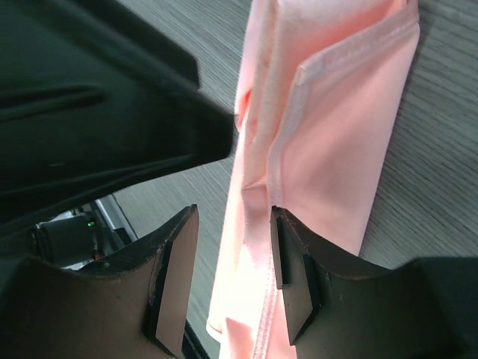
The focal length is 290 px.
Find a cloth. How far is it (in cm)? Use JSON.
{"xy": [326, 65], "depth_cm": 12.7}
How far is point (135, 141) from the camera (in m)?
0.072
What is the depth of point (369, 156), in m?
0.141
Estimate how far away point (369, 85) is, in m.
0.133
